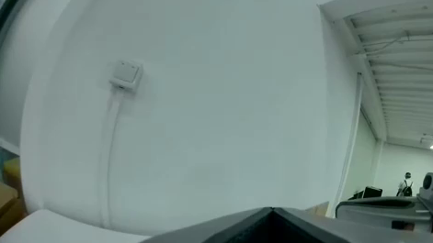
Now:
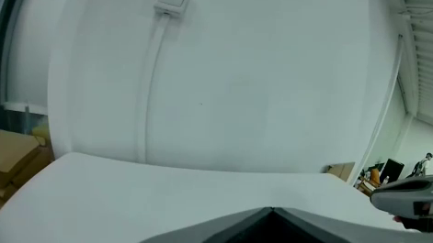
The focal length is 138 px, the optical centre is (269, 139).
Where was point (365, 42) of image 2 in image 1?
[322, 88]
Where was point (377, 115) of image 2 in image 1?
[345, 151]
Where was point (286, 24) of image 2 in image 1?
[238, 88]
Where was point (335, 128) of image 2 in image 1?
[300, 175]
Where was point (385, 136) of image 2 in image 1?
[359, 165]
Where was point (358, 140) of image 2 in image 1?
[328, 179]
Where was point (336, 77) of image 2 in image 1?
[294, 128]
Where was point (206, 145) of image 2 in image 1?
[165, 210]
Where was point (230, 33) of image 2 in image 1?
[181, 104]
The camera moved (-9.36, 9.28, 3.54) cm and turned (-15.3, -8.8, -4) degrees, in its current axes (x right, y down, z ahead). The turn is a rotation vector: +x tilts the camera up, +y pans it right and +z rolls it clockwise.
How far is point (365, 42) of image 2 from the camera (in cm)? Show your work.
Same point in image 1: (322, 88)
Lens distortion: too large to triangulate
Depth by eye ≈ 72.5 cm
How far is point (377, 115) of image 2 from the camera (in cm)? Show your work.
Same point in image 1: (345, 151)
Lens distortion: too large to triangulate
Depth by eye ≈ 127.2 cm
